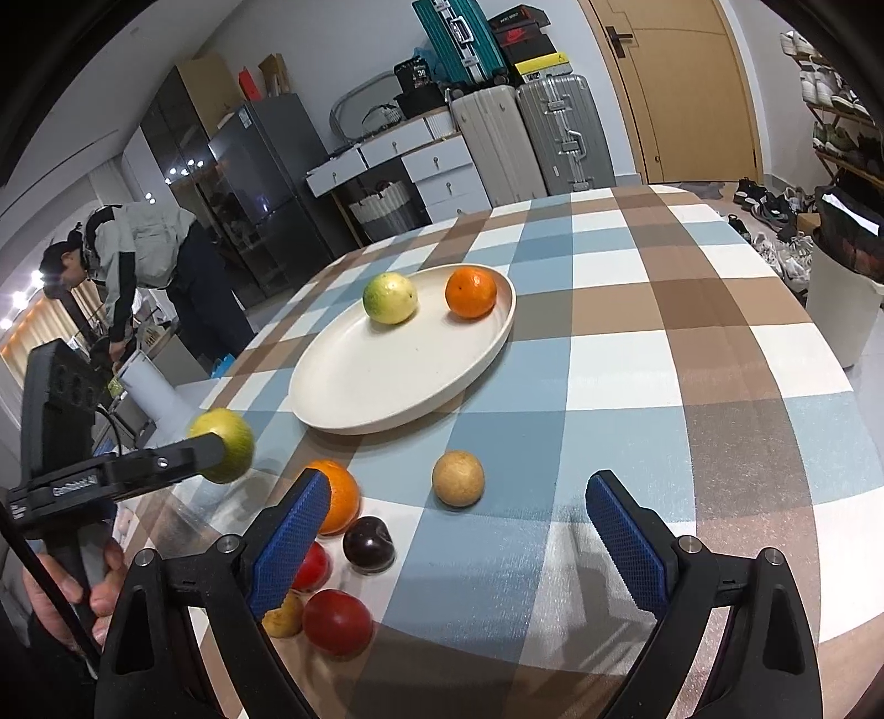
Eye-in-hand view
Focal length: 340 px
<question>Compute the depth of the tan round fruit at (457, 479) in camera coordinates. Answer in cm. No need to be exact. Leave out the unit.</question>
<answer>15</answer>
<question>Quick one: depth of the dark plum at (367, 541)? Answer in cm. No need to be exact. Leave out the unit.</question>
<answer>14</answer>
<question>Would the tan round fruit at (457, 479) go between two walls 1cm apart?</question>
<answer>no</answer>
